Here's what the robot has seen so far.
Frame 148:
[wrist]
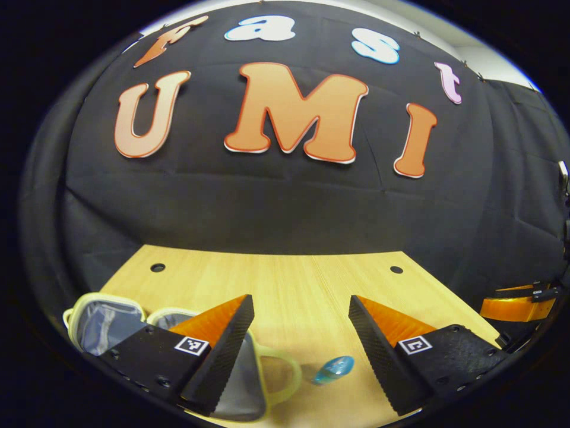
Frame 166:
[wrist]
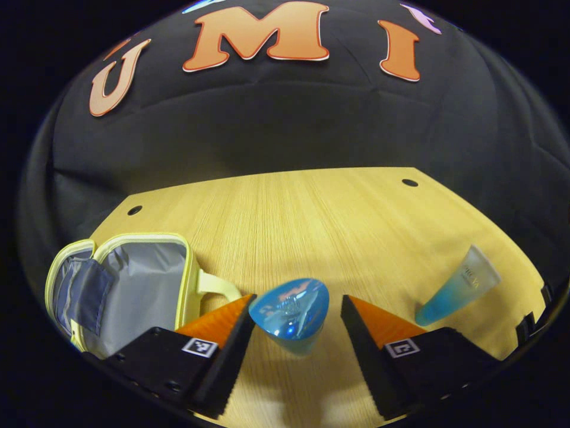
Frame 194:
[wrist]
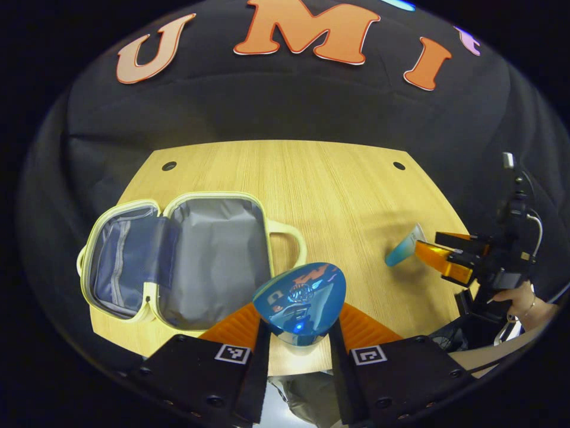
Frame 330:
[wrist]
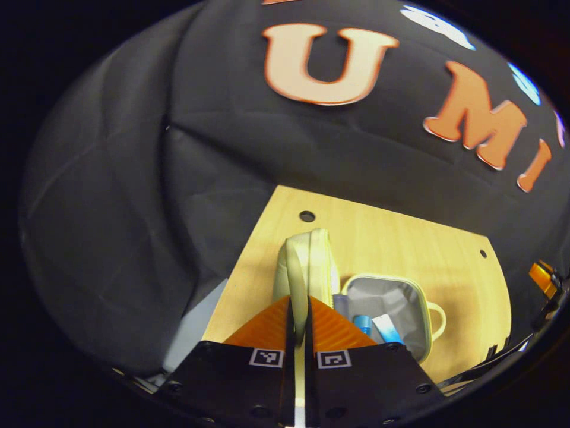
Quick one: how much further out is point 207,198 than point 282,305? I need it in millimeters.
619
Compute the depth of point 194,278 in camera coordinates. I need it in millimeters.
955
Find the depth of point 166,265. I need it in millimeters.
702
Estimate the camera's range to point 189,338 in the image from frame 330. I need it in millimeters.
851
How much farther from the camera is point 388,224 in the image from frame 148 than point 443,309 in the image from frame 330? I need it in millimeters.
326
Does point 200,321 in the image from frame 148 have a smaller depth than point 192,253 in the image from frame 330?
yes
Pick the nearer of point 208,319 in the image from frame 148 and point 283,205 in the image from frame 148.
point 208,319 in the image from frame 148
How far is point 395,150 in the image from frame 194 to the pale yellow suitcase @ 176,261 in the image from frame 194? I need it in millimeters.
895
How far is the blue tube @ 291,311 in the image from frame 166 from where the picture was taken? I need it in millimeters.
95
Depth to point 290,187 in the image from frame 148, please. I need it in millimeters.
555
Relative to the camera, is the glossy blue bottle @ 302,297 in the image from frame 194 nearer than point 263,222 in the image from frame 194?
yes
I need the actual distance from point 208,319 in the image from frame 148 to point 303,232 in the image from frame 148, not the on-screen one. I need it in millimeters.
526
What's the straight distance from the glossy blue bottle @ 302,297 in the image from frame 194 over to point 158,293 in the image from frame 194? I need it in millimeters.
305
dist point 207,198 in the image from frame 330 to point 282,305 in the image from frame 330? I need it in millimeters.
713
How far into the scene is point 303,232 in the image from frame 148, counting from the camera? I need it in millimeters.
619
